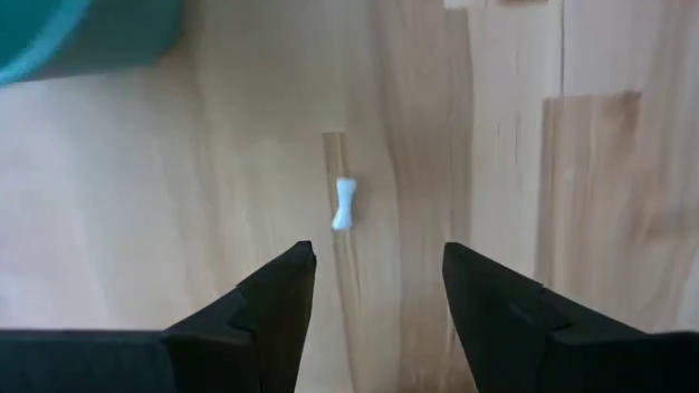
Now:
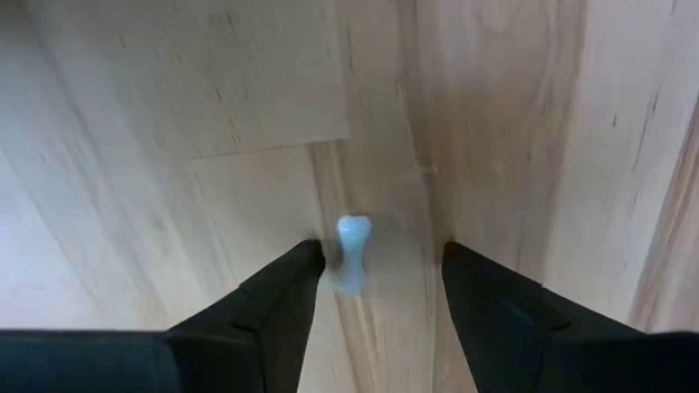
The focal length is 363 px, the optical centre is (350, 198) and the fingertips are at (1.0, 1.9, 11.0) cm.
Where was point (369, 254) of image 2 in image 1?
[355, 203]
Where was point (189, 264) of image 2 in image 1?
[246, 214]
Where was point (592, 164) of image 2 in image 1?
[489, 156]
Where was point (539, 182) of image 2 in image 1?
[459, 164]
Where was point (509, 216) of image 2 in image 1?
[444, 185]
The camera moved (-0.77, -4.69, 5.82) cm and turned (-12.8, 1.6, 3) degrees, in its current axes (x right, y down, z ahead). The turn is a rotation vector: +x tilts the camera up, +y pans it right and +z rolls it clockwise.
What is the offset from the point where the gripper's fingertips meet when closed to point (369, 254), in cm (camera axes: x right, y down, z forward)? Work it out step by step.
In image 1: (355, 203)
Lens distortion: small
Corrected for the turn = (355, 203) rotated by (12.8, -1.6, -3) degrees = (343, 121)
Shift in y = 121 - 254 = -133 px
Pixels from centre = 121 - 198 = -77 px
Depth = (focal length * move down - pixels from centre * move ahead) / shift = (363 * (-4.69) - (-77) * 5.82) / (-133) = (-1702.47 - (-448.14)) / (-133) = -1254.33 / (-133) = 9.4 cm
Right of the camera = (x - centre x) * depth / focal length = (369 - 350) * 9.4 / 363 = 0.5 cm
Down from the camera = (y - centre y) * depth / focal length = (254 - 198) * 9.4 / 363 = 1.5 cm
From the fingertips = (right, down, depth) - fingertips = (0.5, 1.5, 9.4) - (1.0, 1.9, 11.0) = (-0.5, -0.4, -1.6) cm
Is that point where the fingertips would close? yes
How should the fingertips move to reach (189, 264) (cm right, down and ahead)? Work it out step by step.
In image 1: (246, 214)
Lens distortion: small
Corrected for the turn = (246, 214) rotated by (12.8, -1.6, -3) degrees = (232, 138)
Shift in y = 138 - 264 = -126 px
Pixels from centre = 138 - 198 = -60 px
Depth = (focal length * move down - pixels from centre * move ahead) / shift = (363 * (-4.69) - (-60) * 5.82) / (-126) = (-1702.47 - (-349.2)) / (-126) = -1353.27 / (-126) = 10.7 cm
Right of the camera = (x - centre x) * depth / focal length = (189 - 350) * 10.7 / 363 = -4.7 cm
Down from the camera = (y - centre y) * depth / focal length = (264 - 198) * 10.7 / 363 = 1.9 cm
From the fingertips = (right, down, depth) - fingertips = (-4.7, 1.9, 10.7) - (1.0, 1.9, 11.0) = (-5.7, 0.0, -0.3) cm
Is that point where the fingertips would close? no
